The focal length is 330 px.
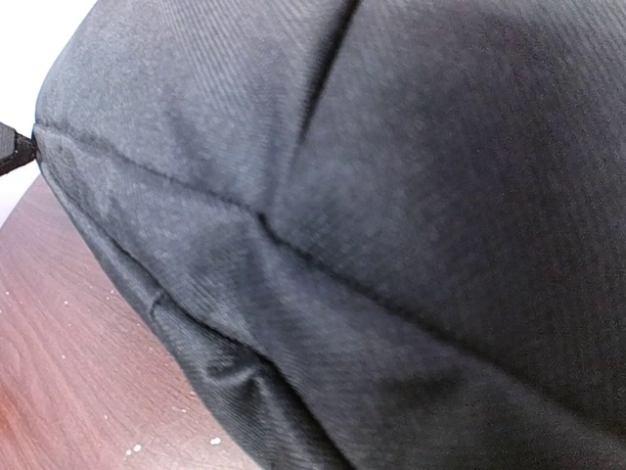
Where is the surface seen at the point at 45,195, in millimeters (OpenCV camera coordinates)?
(-368, -51, 341)

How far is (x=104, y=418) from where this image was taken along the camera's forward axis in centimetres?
14.6

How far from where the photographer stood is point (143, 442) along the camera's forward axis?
134 mm

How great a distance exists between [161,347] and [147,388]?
0.084ft

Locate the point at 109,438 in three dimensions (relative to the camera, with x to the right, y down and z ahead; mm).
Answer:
(-119, 117, 138)

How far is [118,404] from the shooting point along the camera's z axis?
0.490 ft

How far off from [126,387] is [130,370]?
0.035 ft

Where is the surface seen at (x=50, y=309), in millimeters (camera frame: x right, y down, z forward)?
(-225, 64, 211)

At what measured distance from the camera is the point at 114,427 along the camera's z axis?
14.1 cm

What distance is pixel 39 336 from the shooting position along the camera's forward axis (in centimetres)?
19.7

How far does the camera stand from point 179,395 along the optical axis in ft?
0.481

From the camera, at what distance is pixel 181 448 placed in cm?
12.9

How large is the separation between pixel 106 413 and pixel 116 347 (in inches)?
1.71

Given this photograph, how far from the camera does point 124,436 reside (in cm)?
13.8

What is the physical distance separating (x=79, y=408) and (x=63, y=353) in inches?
1.97

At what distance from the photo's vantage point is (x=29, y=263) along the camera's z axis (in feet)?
0.855
